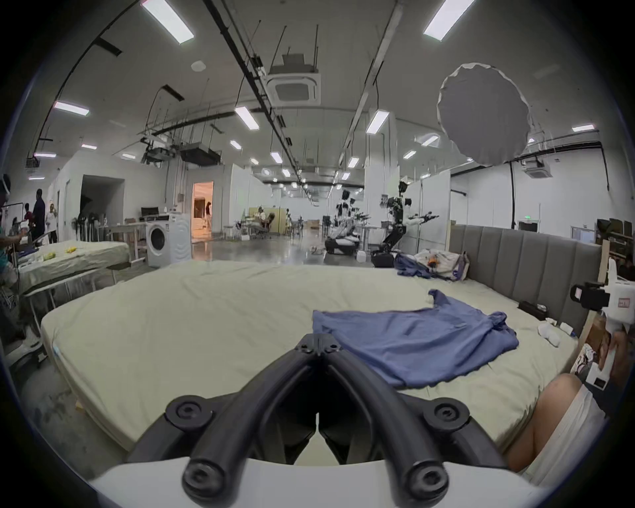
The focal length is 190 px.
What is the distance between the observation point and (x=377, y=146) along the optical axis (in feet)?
19.091

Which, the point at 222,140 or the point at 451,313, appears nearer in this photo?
the point at 451,313

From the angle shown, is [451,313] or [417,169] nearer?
[451,313]

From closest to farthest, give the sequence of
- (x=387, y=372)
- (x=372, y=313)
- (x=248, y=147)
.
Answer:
(x=387, y=372), (x=372, y=313), (x=248, y=147)

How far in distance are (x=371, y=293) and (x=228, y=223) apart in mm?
7018

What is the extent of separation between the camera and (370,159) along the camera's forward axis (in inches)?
233.66

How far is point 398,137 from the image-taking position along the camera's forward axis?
6209mm

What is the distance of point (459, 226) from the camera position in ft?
3.491

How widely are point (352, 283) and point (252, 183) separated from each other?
7.652m

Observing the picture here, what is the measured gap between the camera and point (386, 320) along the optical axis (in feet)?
1.701

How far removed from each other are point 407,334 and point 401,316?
0.338ft

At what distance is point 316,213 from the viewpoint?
7.697 metres

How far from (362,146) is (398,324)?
770.3 centimetres

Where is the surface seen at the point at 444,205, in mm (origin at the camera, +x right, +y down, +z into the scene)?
(2067, -802, 2557)

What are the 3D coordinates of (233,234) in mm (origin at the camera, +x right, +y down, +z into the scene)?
(-3063, -745, 6438)

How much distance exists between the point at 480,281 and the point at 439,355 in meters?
0.859

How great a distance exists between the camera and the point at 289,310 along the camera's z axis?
0.574 meters

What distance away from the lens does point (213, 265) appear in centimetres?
106.2

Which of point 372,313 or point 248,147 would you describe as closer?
point 372,313

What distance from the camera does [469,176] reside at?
260.06 inches

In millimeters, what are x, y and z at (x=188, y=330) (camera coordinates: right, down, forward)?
(-337, 197, 392)

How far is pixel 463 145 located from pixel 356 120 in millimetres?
5242

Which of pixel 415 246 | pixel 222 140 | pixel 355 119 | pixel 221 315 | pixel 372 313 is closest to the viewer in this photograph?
pixel 221 315
